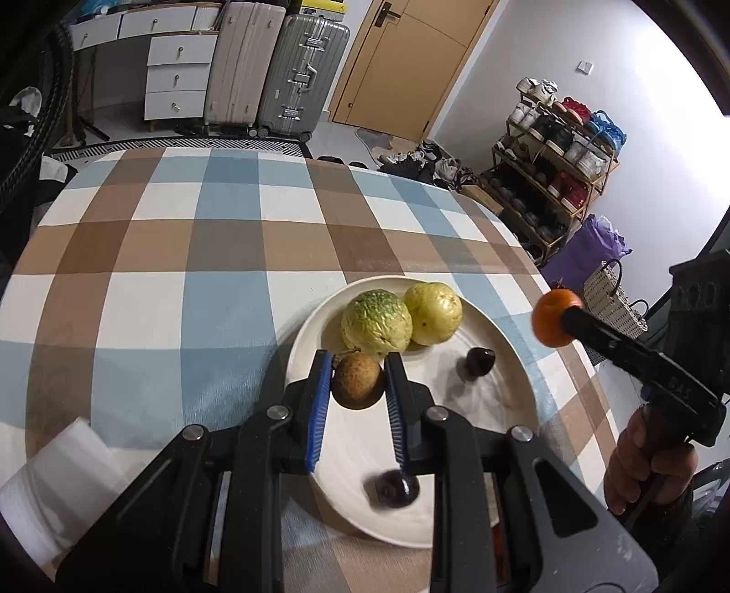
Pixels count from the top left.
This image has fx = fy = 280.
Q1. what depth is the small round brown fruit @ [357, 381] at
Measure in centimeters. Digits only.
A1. 10.5

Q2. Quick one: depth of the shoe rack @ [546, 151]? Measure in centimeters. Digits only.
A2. 116.6

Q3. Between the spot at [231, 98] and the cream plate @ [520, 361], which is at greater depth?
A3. spot at [231, 98]

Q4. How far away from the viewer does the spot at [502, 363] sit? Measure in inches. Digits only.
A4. 8.4

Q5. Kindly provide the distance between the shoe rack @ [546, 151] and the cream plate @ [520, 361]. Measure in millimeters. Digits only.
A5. 1560

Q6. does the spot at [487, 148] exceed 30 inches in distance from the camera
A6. Yes.

